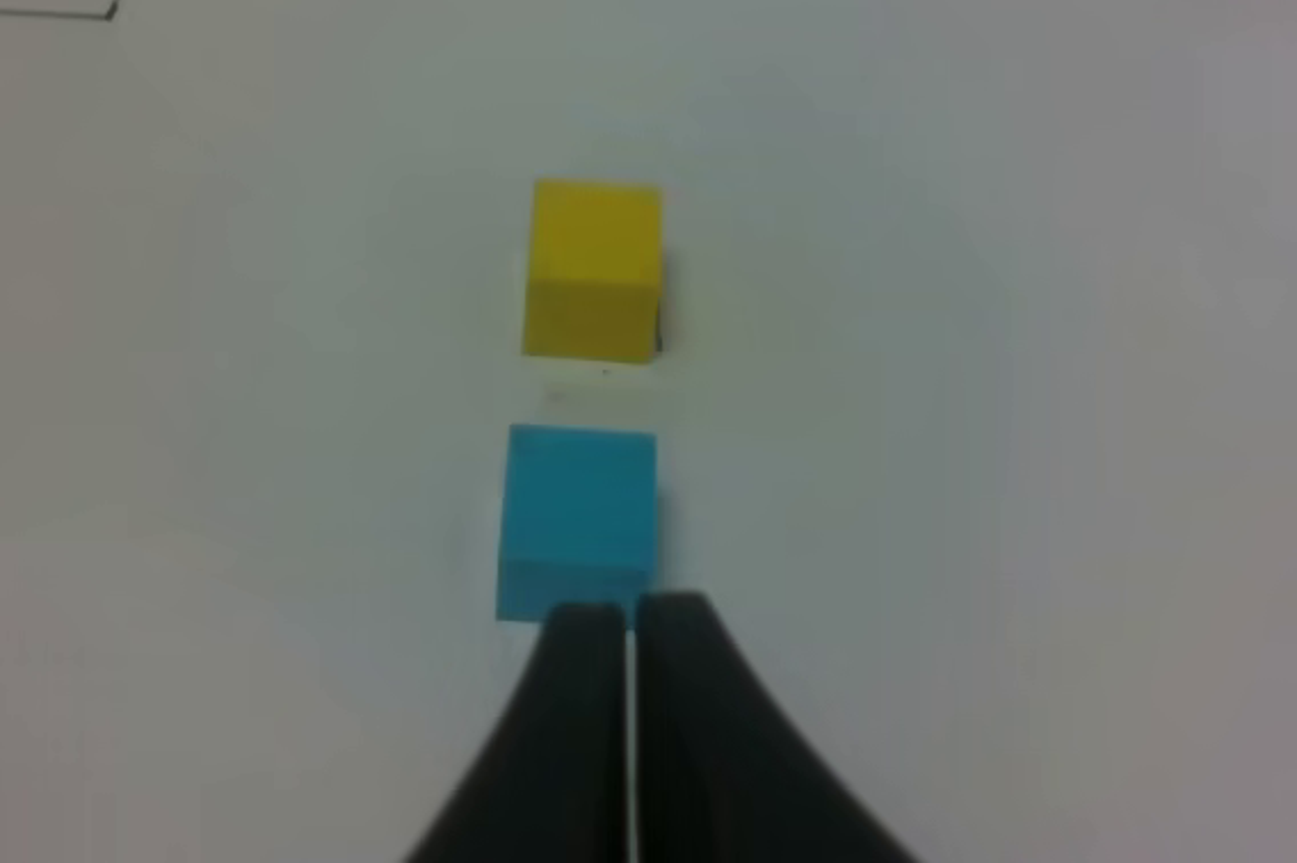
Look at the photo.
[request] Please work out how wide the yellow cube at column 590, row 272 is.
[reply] 40 millimetres
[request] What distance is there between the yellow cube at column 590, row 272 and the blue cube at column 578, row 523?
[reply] 82 millimetres
